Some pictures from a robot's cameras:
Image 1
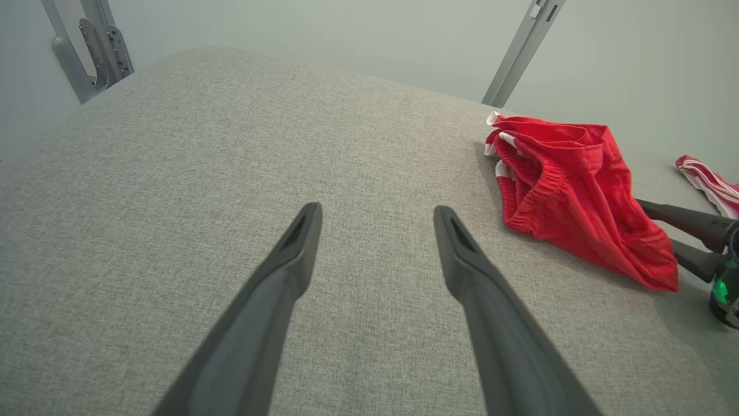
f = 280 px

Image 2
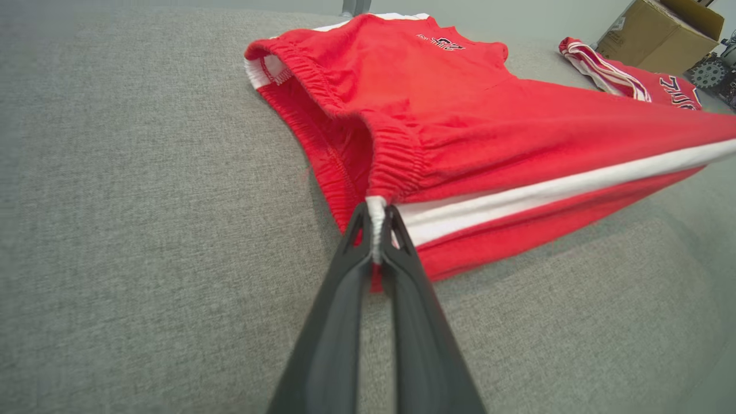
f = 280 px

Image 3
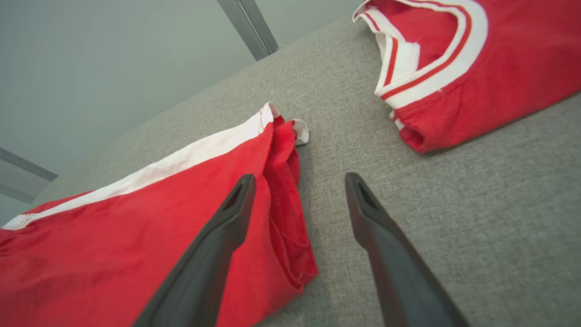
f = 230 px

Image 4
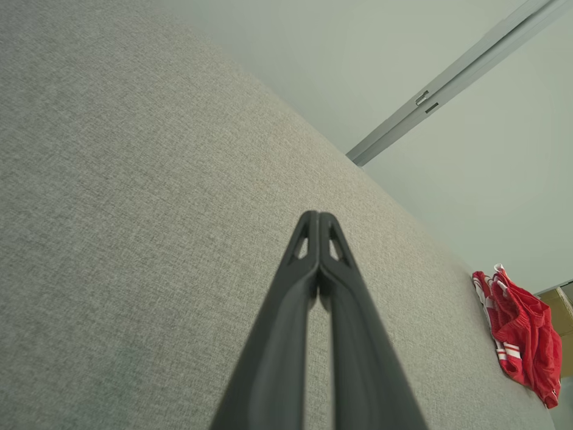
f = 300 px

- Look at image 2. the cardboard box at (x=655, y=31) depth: 87.2 cm
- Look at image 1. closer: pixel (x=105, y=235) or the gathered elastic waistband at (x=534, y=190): Pixel (x=105, y=235)
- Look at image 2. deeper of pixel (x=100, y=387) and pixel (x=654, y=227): Pixel (x=654, y=227)
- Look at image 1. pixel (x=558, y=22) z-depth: 64.5 cm
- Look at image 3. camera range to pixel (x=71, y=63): 52.8 cm
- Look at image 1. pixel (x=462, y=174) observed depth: 30.1 cm
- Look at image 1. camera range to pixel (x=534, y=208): 24.2 cm
